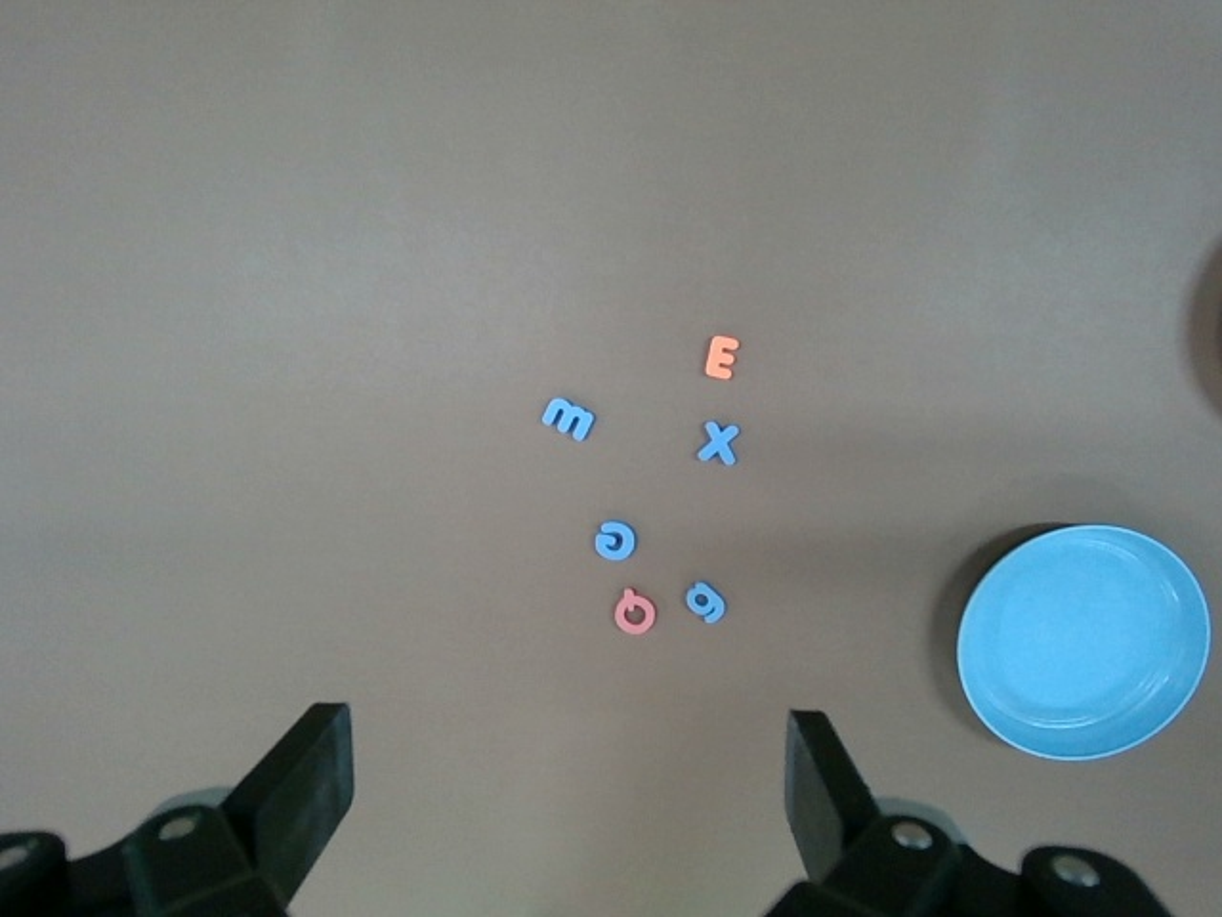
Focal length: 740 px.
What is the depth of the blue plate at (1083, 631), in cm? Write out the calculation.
True size ≈ 19.7 cm
Edges: (1084, 526), (1084, 759)
Size in the image = 759 - 526 = 233 px
Depth = focal length * true size / size in the image = 740 * 19.7 / 233 = 62.6 cm
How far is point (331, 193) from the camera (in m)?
0.578
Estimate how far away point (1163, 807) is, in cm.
63.0
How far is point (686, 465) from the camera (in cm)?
60.1
